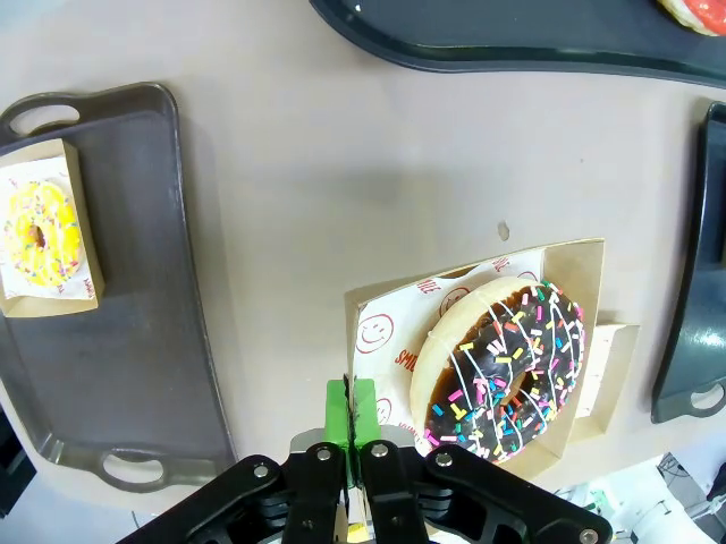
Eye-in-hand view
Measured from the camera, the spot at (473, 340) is 0.159 metres away.
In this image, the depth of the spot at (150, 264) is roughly 0.318 metres.
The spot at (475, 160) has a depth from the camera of 0.311 metres.
